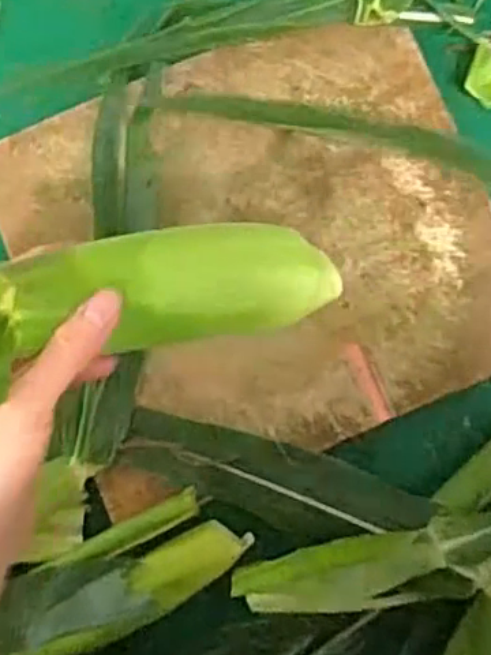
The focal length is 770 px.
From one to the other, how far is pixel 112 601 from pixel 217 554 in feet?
0.216

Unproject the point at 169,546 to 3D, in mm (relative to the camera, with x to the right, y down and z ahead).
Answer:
(-46, 128, 486)

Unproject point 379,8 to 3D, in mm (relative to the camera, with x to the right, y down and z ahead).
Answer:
(82, -192, 450)

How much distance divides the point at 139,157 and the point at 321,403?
19.1cm

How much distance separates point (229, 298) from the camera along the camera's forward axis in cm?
39.7

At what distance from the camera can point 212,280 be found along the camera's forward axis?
15.23 inches

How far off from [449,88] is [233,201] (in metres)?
0.164

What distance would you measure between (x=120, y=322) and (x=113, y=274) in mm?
22

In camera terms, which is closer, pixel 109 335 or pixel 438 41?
pixel 109 335

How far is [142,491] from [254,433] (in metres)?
0.077

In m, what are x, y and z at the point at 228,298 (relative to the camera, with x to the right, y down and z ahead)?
(-0.009, -0.016, 0.396)

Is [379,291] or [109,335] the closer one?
[109,335]

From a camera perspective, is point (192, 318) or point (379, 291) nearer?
point (192, 318)

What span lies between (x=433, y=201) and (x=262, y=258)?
0.466 feet

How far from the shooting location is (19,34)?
489 mm

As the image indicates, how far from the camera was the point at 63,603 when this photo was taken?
1.552ft

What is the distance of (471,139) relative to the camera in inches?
19.51

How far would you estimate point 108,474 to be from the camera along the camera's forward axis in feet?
1.595

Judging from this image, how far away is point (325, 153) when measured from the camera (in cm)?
48.8

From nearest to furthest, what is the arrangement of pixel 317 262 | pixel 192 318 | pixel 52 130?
pixel 192 318 < pixel 317 262 < pixel 52 130

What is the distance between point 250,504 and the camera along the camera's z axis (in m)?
0.488

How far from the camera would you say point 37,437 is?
12.91 inches

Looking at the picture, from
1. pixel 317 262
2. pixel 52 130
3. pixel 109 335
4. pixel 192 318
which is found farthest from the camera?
pixel 52 130
